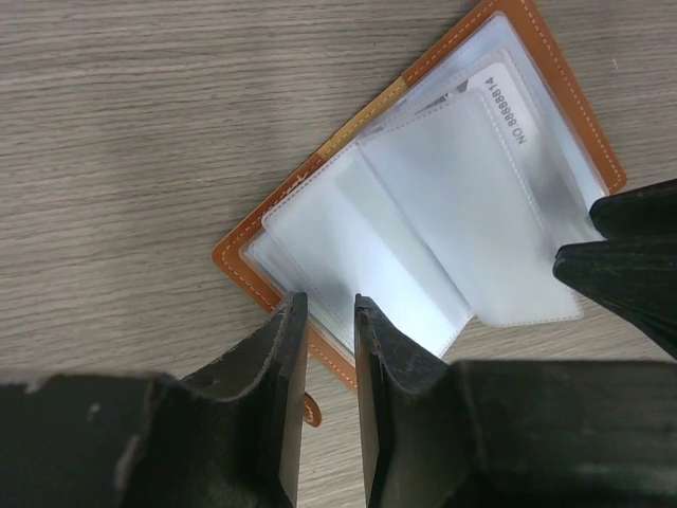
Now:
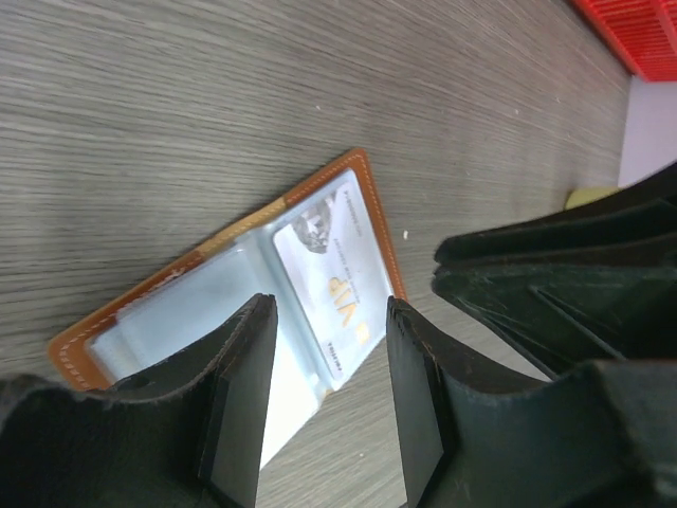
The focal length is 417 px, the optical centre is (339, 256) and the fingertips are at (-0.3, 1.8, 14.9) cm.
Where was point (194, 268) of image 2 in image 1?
[314, 172]
